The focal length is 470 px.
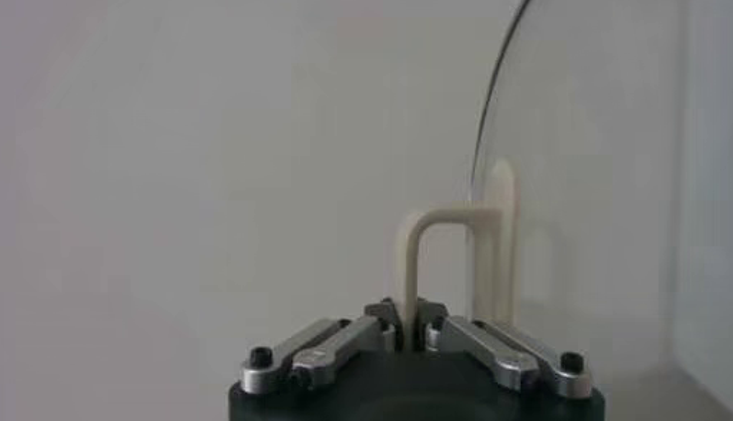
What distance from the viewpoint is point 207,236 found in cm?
62.0

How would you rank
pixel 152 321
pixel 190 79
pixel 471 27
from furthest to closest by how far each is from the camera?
pixel 152 321
pixel 190 79
pixel 471 27

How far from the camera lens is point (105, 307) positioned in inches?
25.73

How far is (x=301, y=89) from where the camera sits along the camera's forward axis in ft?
1.884

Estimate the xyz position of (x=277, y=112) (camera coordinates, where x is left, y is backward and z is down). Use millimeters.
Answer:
(109, -582, -121)

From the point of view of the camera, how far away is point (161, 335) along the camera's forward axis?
651 mm

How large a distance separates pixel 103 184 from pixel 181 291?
6.69 inches

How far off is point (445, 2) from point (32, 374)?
731 mm

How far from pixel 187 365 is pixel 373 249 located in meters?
0.306

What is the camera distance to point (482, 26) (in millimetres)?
537

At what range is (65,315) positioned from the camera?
25.54 inches

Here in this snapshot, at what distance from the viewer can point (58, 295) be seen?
2.116 feet

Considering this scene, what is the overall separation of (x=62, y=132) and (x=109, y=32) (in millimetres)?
142

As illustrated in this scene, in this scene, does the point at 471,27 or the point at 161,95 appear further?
the point at 161,95

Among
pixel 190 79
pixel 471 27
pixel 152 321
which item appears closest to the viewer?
pixel 471 27

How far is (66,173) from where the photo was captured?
617 millimetres

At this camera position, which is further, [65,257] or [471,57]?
[65,257]

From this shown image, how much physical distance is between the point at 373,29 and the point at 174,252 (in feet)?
1.254

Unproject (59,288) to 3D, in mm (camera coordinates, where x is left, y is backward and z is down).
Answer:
(408, -643, 104)

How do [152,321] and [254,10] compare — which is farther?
[152,321]

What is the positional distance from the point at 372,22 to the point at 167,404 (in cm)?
57.6

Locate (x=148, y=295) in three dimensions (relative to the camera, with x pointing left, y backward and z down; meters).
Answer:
(0.291, -0.644, 0.114)

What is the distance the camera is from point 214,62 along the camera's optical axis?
1.903 ft
